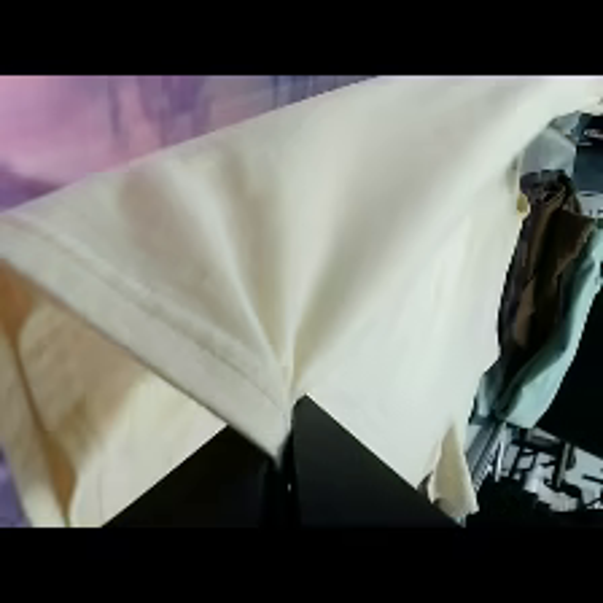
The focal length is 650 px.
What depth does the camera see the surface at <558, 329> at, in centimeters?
91.8 cm.
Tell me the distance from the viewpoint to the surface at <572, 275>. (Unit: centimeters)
Maybe 88.6 cm.
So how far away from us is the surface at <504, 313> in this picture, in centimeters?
Looks like 86.1 cm.
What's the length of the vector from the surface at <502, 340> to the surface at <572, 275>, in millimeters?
130 mm or so.
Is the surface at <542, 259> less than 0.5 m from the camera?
Nope
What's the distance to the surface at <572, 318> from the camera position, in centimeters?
Close to 90.0 cm.
